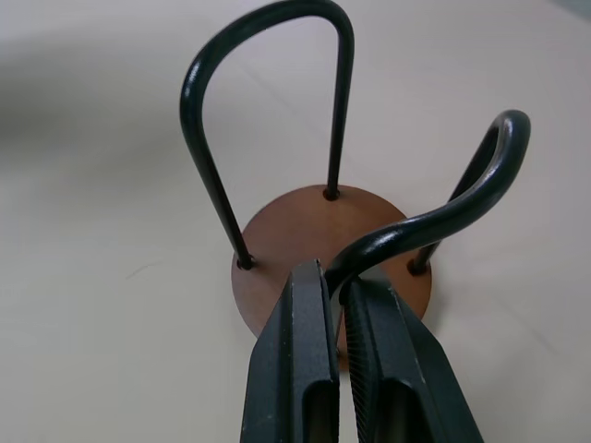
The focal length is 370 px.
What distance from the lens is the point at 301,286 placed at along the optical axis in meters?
0.075

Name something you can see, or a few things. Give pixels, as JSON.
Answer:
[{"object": "wire cup holder", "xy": [331, 248]}]

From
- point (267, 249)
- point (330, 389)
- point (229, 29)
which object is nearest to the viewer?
point (330, 389)

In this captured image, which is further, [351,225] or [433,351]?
[351,225]

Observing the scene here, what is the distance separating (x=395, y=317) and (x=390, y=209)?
14.1cm

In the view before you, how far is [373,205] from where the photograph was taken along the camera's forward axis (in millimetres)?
205

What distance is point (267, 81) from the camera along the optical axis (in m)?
0.283

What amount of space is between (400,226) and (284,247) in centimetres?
10.7

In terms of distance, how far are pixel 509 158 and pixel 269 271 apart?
122mm

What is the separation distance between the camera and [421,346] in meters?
0.066

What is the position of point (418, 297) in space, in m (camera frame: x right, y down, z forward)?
(0.062, 0.037, 0.176)

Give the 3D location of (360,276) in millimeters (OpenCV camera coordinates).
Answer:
(15, 12, 79)

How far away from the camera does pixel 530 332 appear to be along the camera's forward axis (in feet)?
0.654

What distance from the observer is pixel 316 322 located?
6.7 centimetres

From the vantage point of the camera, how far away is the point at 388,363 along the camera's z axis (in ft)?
0.205

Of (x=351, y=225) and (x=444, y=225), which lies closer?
(x=444, y=225)

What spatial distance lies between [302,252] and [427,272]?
0.219 feet

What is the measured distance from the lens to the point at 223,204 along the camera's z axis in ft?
0.414
